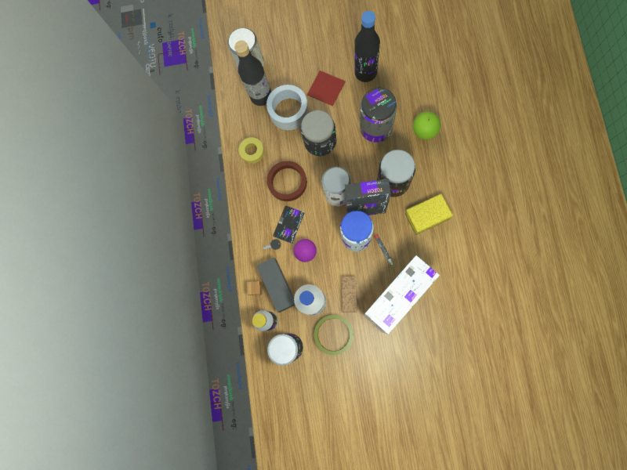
The direct distance between the block at (276, 284) and pixel (204, 59) works out to 149.7 centimeters.
In this image, the depth of the block at (276, 284) is roughly 114.2 centimeters.
The z-distance from the camera to pixel (345, 290) is 114.3 centimeters.
